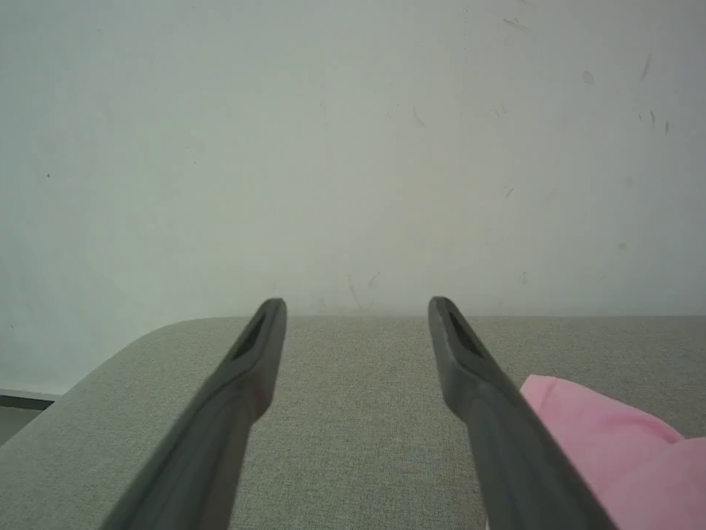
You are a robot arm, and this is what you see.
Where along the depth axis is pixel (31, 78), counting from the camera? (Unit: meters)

Pixel (31, 78) sits about 0.578 meters away.

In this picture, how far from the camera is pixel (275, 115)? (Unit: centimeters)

Close to 51.5 centimeters.

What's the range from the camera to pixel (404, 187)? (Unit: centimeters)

I'd say 51.6 centimeters.

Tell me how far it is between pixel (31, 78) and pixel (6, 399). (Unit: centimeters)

Around 91.5 centimeters, point to point.

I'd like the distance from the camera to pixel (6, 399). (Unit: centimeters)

That's 101.1 centimeters.

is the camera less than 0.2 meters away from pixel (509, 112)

no

